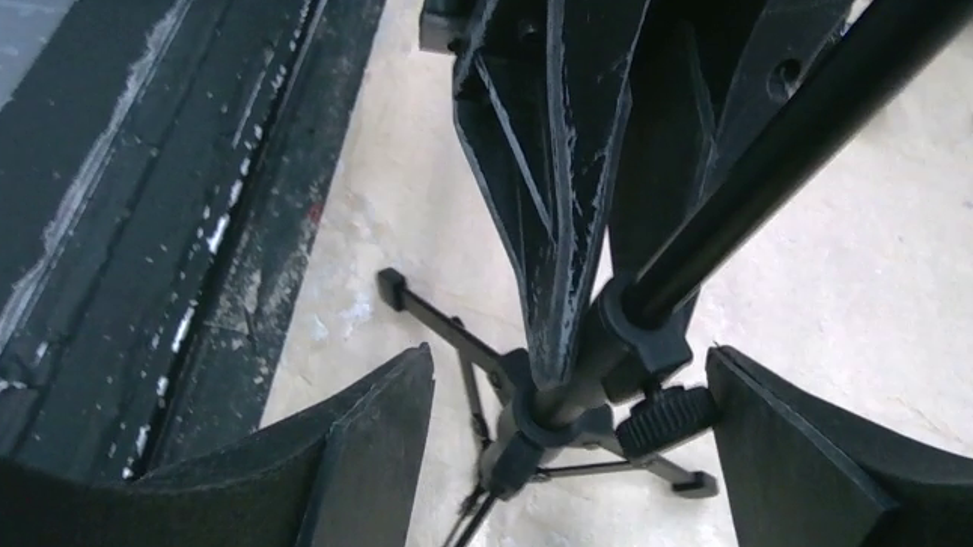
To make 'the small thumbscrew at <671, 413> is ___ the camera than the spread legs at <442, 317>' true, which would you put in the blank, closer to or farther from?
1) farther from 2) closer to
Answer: 2) closer to
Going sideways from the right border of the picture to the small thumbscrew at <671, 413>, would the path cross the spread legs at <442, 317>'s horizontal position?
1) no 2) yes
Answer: 1) no
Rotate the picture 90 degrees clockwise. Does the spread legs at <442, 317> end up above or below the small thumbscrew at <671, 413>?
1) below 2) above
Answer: 2) above
